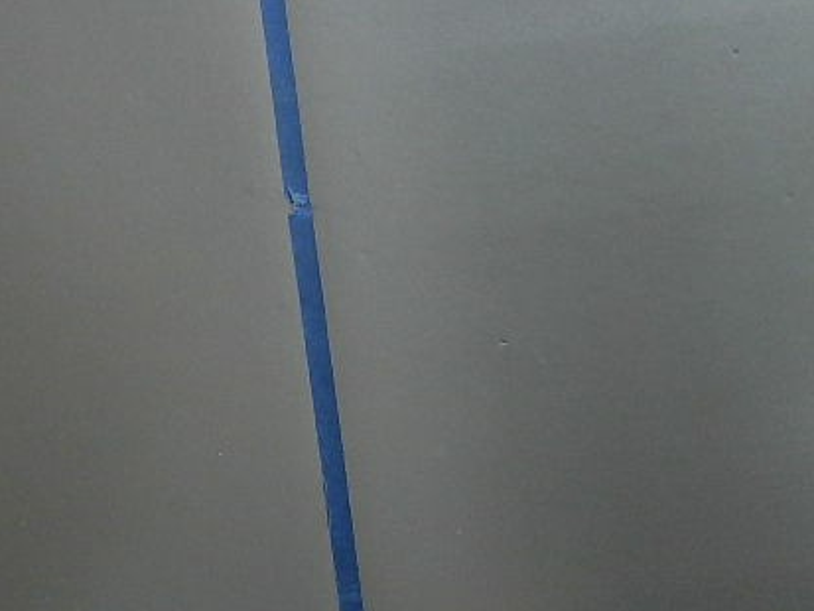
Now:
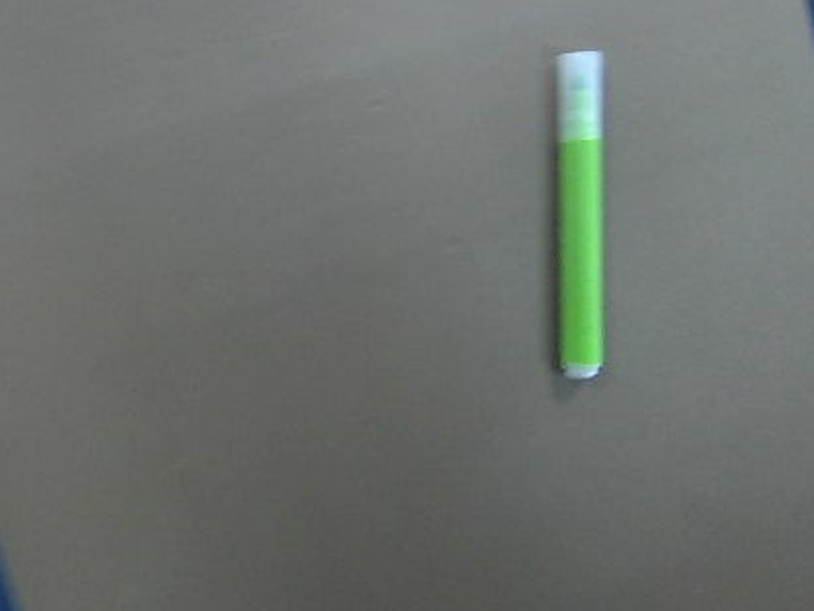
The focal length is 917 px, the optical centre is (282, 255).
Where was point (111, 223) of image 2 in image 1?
[476, 120]
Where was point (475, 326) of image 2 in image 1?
[797, 279]
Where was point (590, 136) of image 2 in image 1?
out of view
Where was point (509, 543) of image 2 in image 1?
[793, 496]
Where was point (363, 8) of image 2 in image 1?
out of view
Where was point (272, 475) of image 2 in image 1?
[580, 381]
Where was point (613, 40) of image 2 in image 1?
out of view
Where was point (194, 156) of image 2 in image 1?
[560, 72]
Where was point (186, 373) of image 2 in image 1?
[518, 269]
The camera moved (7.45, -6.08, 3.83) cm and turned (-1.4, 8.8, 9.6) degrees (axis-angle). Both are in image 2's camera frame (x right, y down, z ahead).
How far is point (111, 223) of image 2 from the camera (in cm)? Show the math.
In image 1: (476, 120)
Lens distortion: small
Without the rotation = (476, 120) rotated by (1.4, -8.8, -9.6) degrees = (307, 81)
Disparity in x = 307 - 111 = 196 px
Pixels from centre = 307 - 282 = 25 px
Depth = (focal length * move right - pixels from centre * move ahead) / disparity = (917 * 7.45 - 25 * 3.83) / 196 = (6831.65 - 95.75) / 196 = 6735.9 / 196 = 34.4 cm
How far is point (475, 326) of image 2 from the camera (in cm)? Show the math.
In image 1: (797, 279)
Lens distortion: small
Without the rotation = (797, 279) rotated by (1.4, -8.8, -9.6) degrees = (621, 187)
Disparity in x = 621 - 475 = 146 px
Pixels from centre = 621 - 282 = 339 px
Depth = (focal length * move right - pixels from centre * move ahead) / disparity = (917 * 7.45 - 339 * 3.83) / 146 = (6831.65 - 1298.37) / 146 = 5533.28 / 146 = 37.9 cm
